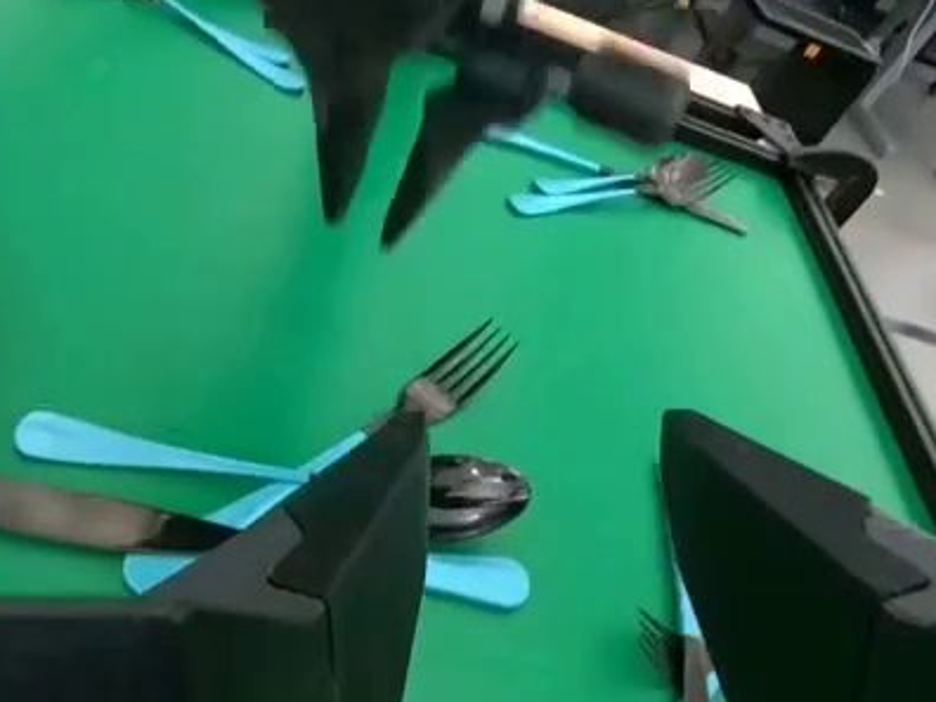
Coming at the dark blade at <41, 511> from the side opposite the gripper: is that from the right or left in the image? Left
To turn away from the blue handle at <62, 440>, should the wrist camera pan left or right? Right
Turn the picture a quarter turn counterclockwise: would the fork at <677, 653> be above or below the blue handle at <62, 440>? Above
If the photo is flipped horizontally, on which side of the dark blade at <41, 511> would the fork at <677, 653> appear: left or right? Left
